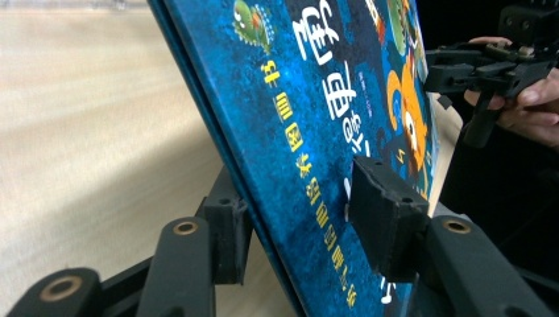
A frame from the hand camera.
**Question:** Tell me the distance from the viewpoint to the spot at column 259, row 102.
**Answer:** roughly 7.5 cm

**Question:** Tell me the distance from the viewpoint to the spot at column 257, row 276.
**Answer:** roughly 14.2 cm

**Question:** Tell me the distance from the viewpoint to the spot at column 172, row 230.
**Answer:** roughly 6.5 cm

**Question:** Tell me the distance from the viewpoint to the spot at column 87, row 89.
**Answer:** roughly 15.1 cm

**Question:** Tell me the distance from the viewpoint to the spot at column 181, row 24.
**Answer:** roughly 6.1 cm

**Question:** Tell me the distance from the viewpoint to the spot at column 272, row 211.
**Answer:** roughly 7.4 cm

